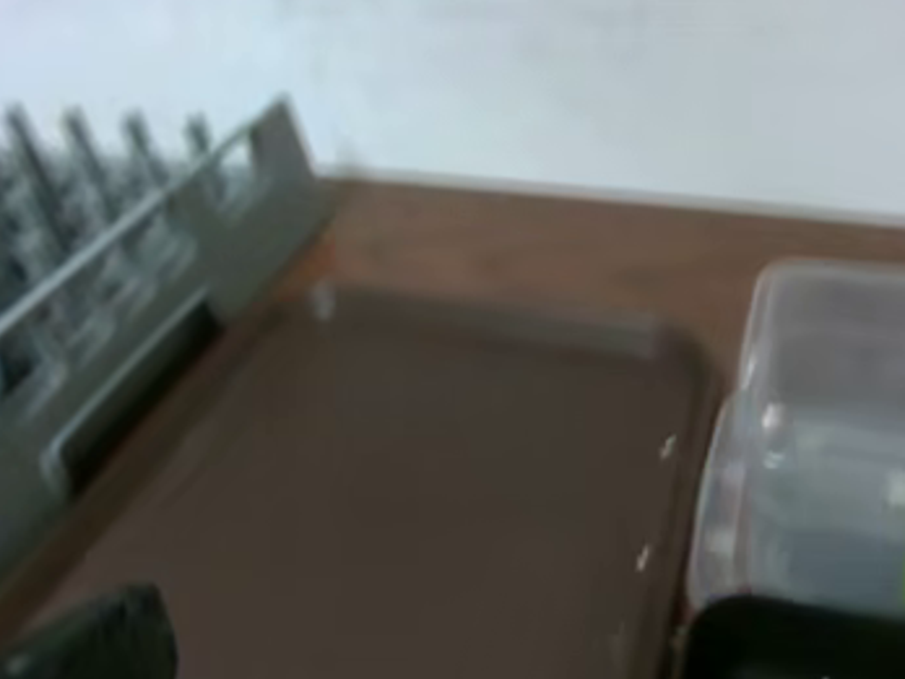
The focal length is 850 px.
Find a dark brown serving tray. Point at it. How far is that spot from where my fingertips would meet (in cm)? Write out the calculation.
Where the fingertips would meet: at (575, 660), depth ≈ 9.5 cm
Dark brown serving tray: at (404, 524), depth ≈ 41.7 cm
Ahead = object depth − fingertip depth = 41.7 − 9.5 = 32.2 cm
Right of the fingertips ≈ -8.5 cm
Down from the fingertips ≈ 5.1 cm
Distance = √(ahead² + right² + down²) = √(32.2² + (-8.5)² + 5.1²) = 33.7 cm
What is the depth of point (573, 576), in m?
0.389
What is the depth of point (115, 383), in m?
0.467
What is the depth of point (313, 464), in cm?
45.1
